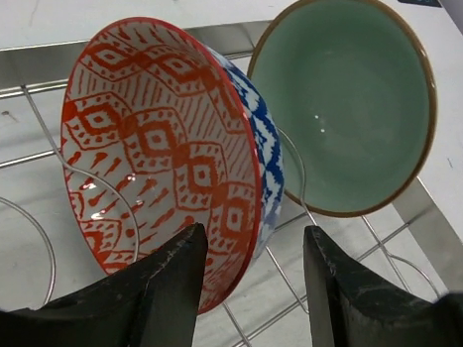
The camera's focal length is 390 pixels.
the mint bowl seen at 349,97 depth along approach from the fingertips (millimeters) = 101
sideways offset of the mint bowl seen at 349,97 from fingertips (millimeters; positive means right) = +52
